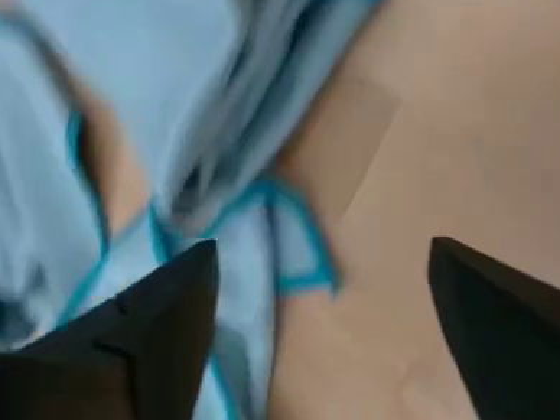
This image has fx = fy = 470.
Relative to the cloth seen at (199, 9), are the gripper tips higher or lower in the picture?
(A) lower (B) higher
A
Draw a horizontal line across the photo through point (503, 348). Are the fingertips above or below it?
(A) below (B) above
B
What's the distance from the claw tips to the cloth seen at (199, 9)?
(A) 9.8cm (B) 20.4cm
A
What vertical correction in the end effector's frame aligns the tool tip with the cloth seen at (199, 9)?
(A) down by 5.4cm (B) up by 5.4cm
B
